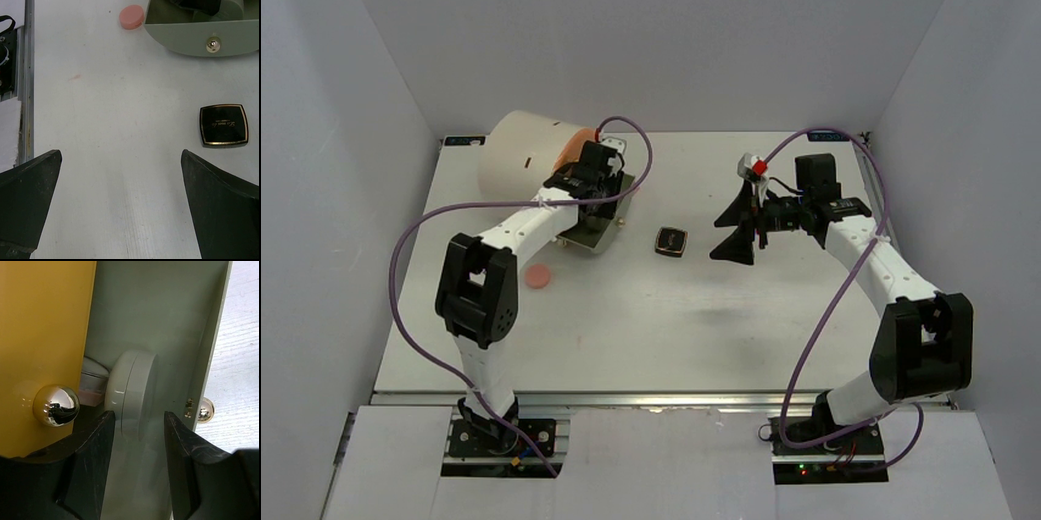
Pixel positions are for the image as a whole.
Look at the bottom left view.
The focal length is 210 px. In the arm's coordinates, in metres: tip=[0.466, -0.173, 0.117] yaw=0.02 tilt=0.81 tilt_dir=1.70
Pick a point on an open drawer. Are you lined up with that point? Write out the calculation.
Open drawer: pixel (155, 320)
Spot straight below the gripper: (139, 414)
Error right in the picture ≈ 0.007 m
Error up in the picture ≈ 0.084 m
Picture right, in the arm's axes = (cos(yaw), sin(yaw)) = (cos(0.02), sin(0.02)) = (1.000, 0.020)
Picture up, in the arm's axes = (-sin(yaw), cos(yaw)) = (-0.020, 1.000)
Move = error right * picture right + error up * picture up = 0.007 * (1.000, 0.020) + 0.084 * (-0.020, 1.000) = (0.005, 0.084) m
New position = tip + move = (0.466, -0.173) + (0.005, 0.084) = (0.471, -0.089) m
Length of the move = sqrt(0.005^2 + 0.084^2) = 0.084 m
Lined up (within 0.02 m)? 0.084 >= 0.02, so no
